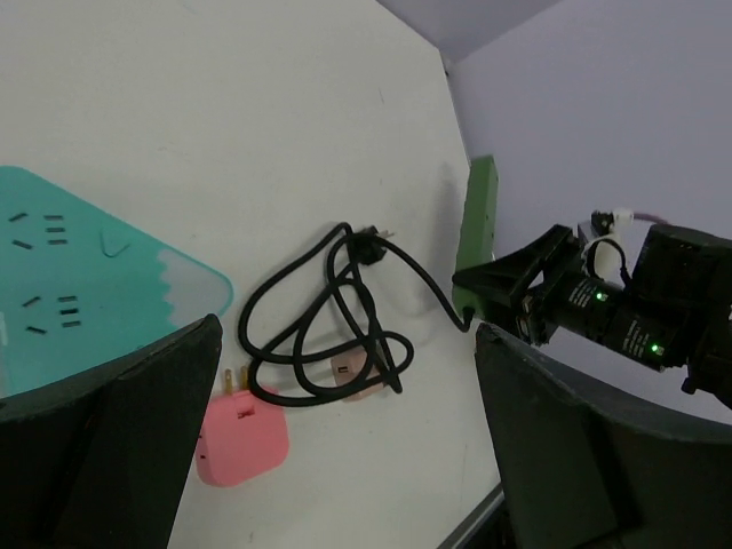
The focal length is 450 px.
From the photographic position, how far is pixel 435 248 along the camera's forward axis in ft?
1.98

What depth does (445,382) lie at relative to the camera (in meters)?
0.54

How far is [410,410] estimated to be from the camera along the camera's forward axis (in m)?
0.47

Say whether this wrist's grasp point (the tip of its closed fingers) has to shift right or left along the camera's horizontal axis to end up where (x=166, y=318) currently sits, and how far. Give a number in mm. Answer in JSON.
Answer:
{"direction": "left", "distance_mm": 103}

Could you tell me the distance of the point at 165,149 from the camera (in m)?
0.32

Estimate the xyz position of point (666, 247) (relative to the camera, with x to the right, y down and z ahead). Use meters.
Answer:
(0.235, -0.023, 0.344)

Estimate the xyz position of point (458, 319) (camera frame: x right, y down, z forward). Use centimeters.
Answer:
(10.7, 4.8, 51.1)

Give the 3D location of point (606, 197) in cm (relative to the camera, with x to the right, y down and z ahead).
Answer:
(39.2, -12.9, 71.8)

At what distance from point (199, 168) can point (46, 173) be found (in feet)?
0.34

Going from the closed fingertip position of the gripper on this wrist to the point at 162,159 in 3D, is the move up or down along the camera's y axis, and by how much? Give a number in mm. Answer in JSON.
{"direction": "up", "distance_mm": 101}

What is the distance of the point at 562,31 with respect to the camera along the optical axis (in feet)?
2.45

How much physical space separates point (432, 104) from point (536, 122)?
20.4 centimetres

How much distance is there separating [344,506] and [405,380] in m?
0.15

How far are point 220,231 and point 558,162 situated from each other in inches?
24.83

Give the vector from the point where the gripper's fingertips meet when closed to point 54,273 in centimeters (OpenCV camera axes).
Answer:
(-14.5, -1.9, 6.7)

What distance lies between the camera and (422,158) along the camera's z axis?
63.8 cm

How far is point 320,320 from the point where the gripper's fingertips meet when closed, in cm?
25.5

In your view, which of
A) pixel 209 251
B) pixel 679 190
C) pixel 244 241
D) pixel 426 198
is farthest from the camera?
pixel 679 190

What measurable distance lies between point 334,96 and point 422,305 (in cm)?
26.3

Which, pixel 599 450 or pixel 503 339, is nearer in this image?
pixel 599 450

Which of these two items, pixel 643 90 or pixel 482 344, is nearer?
pixel 482 344

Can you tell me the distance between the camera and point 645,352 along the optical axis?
14.72 inches

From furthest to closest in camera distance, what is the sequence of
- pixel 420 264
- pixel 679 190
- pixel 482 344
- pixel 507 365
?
pixel 679 190, pixel 420 264, pixel 482 344, pixel 507 365

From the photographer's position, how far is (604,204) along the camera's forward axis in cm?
72.0

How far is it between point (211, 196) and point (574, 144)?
0.64 metres

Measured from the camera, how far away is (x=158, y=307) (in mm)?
244

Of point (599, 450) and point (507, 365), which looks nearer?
point (599, 450)
